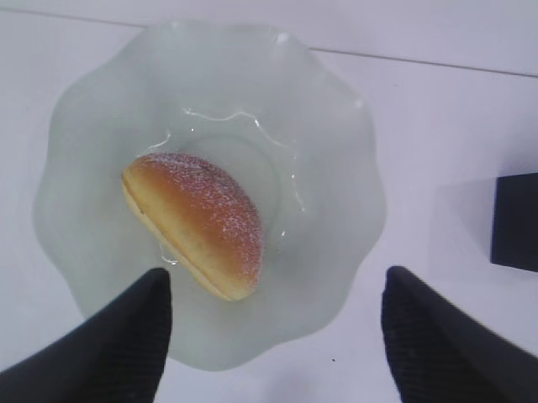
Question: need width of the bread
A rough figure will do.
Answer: Around 6 centimetres.

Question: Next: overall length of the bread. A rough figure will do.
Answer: Around 10 centimetres.

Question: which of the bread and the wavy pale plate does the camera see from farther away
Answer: The wavy pale plate.

